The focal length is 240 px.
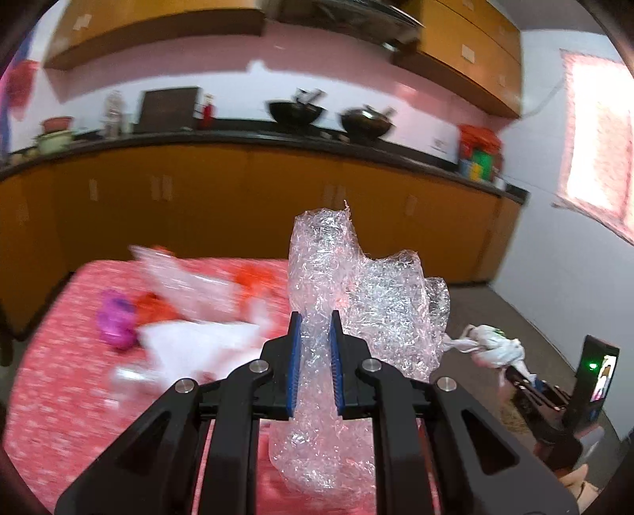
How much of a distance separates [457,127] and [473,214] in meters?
0.879

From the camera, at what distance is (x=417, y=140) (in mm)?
1569

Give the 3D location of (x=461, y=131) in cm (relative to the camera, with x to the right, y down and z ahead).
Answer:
(119.1, -103.7, 155.7)

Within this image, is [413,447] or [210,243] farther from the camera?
[210,243]

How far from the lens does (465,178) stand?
1.157m

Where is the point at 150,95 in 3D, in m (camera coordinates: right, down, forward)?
(-1.051, -1.022, 1.015)

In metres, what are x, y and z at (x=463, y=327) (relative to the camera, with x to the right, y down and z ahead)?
(0.850, 0.407, 1.187)

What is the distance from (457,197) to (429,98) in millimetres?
902

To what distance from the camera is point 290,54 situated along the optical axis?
3.749 feet

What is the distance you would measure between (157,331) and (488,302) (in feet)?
6.338

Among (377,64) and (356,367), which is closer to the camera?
(356,367)

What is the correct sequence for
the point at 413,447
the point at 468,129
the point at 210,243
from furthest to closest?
the point at 468,129 > the point at 210,243 > the point at 413,447

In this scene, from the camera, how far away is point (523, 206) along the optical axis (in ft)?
4.461

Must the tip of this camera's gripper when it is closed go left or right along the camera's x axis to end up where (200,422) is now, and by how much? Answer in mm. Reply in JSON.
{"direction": "left", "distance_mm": 36}

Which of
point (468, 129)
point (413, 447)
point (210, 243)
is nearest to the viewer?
point (413, 447)

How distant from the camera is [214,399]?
0.065 m

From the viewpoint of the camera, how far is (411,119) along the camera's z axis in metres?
1.486

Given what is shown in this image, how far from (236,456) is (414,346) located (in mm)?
119

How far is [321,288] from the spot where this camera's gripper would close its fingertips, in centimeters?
1.8

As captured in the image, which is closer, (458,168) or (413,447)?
(413,447)

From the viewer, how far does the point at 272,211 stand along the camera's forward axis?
1.036 m

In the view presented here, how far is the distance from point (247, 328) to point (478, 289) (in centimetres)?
194.7

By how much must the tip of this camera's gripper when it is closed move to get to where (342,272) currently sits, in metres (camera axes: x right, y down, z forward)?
(0.015, -0.026, 0.010)

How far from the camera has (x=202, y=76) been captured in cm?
108.9

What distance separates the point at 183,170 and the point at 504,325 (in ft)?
6.607

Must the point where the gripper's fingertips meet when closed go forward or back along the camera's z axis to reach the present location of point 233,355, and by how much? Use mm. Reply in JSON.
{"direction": "forward", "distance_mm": 73}

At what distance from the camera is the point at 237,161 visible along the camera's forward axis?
905mm
